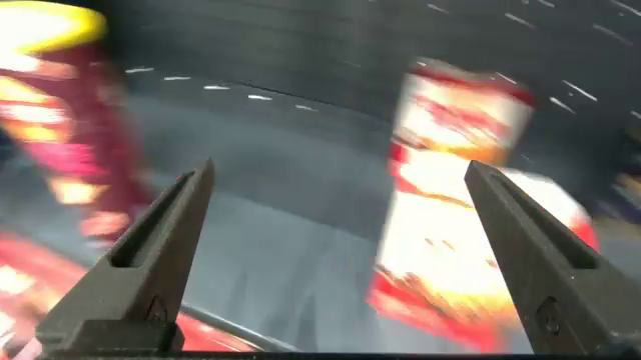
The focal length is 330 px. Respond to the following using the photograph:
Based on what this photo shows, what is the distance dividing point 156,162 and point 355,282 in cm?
30.1

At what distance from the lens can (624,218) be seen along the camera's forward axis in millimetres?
399

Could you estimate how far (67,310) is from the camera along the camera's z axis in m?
0.062

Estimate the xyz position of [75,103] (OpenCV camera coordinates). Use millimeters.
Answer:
(-160, -50, 213)

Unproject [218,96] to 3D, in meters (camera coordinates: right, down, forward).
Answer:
(-0.155, -0.127, 0.502)

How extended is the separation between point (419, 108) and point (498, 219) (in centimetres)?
28.8

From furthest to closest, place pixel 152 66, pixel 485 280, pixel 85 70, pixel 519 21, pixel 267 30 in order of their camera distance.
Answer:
1. pixel 152 66
2. pixel 267 30
3. pixel 519 21
4. pixel 485 280
5. pixel 85 70

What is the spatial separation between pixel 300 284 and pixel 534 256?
258 millimetres

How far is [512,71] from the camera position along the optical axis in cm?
36.0

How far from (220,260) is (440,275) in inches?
8.16

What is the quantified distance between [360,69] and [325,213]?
185mm

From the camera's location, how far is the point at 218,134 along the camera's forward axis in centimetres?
48.9

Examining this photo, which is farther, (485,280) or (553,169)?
(553,169)

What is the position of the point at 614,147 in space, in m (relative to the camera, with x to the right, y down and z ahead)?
(0.340, -0.037, 0.376)

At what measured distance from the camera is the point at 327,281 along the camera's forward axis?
0.321m

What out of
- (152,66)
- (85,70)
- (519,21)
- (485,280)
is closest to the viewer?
(85,70)

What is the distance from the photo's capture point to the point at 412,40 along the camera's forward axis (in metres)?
0.371

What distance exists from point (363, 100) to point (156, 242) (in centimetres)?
38.6

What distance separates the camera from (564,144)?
1.291 feet

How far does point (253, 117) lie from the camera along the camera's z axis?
0.505m

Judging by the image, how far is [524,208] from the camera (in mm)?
97

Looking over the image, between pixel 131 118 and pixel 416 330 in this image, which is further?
pixel 131 118

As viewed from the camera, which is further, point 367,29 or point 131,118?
point 131,118
